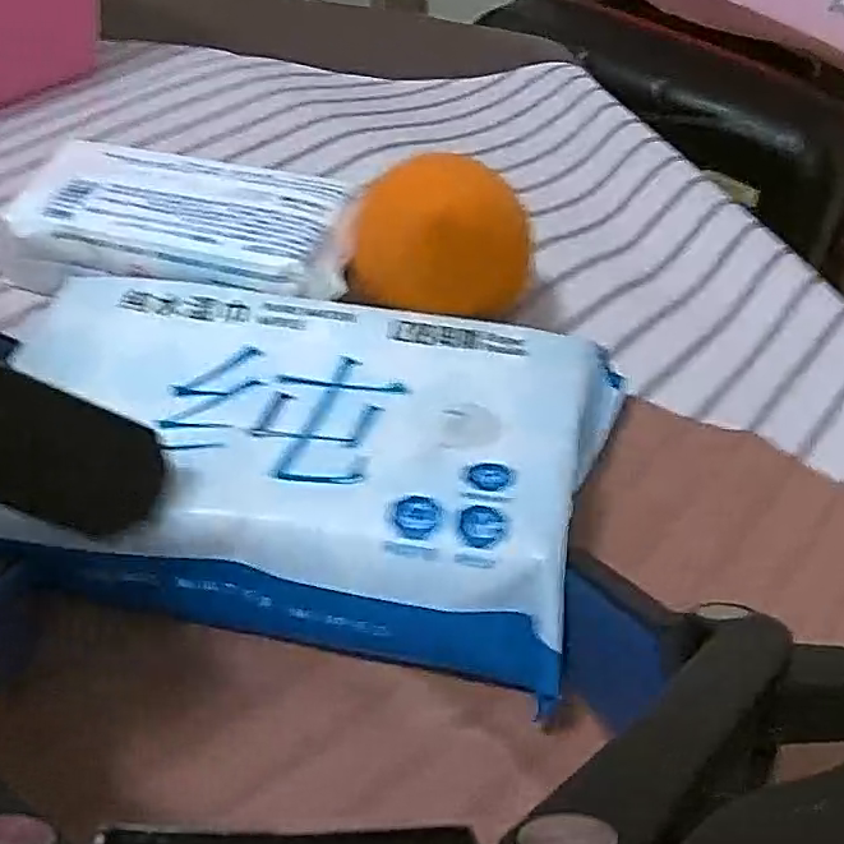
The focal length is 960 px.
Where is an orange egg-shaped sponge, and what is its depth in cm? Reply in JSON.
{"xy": [437, 240], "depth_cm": 18.3}
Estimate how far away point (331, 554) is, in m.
0.130
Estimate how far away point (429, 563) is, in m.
0.125
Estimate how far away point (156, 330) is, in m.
0.167
